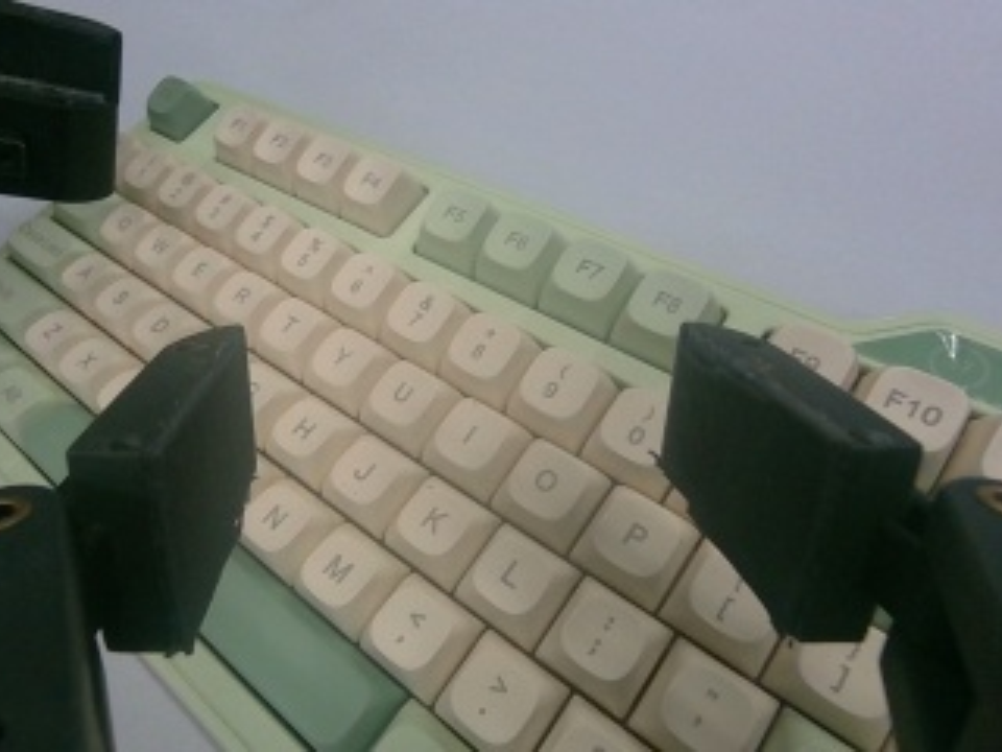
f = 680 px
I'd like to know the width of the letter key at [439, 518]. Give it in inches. 0.7 inches.
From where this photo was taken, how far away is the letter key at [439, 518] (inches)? 5.3 inches.
